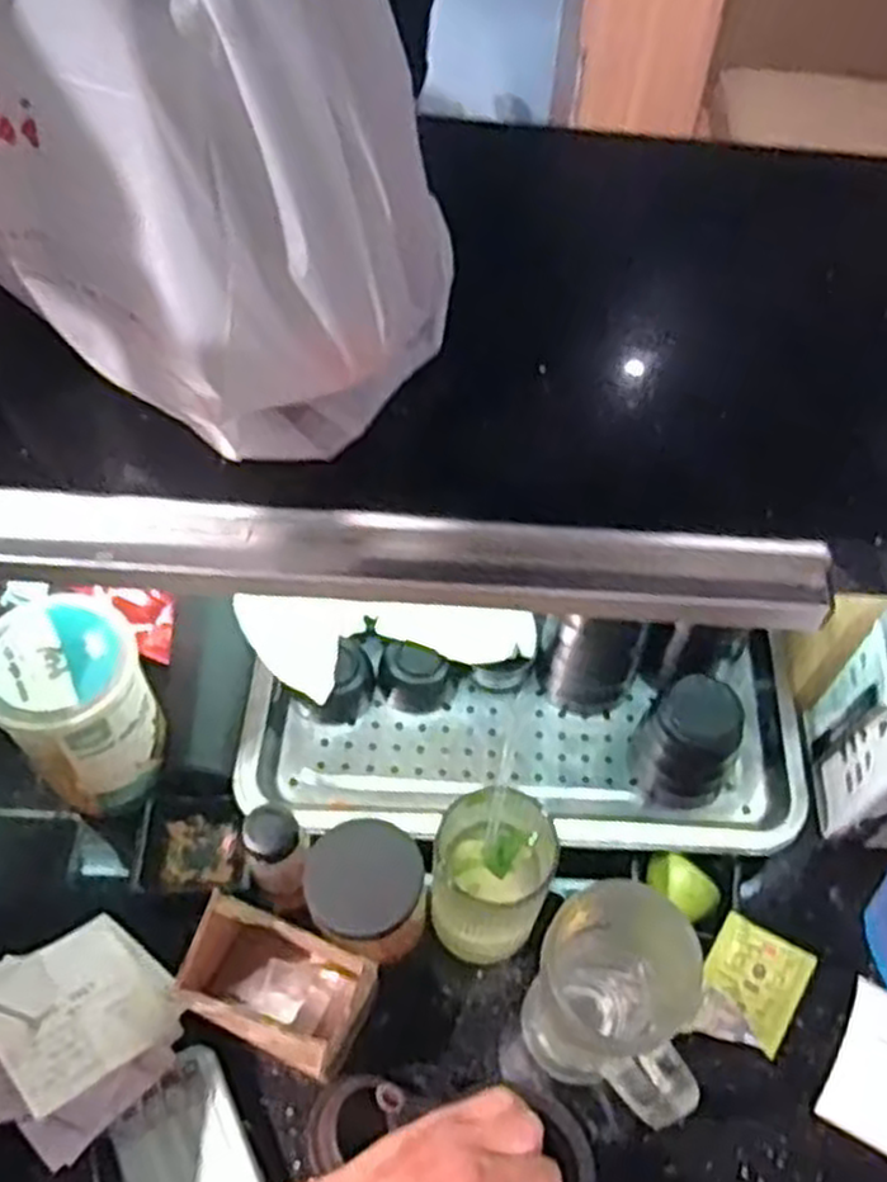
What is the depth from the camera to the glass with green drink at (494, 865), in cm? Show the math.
Edge pixels: (494, 786), (494, 965)
Actual size across the view ≈ 11.0 cm
Size in pixels = 965 - 786 = 179 px
Focal length ≈ 950 px
Depth = focal length · actual size / size in pixels = 950 · 11.0 / 179 = 58.4 cm
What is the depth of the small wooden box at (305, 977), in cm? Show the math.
Edge pixels: (189, 945), (362, 1027)
Actual size across the view ≈ 11.4 cm
Size in pixels = √((362 - 189)² + (1027 - 945)²) = 191 px
Depth = focal length · actual size / size in pixels = 950 · 11.4 / 191 = 56.7 cm
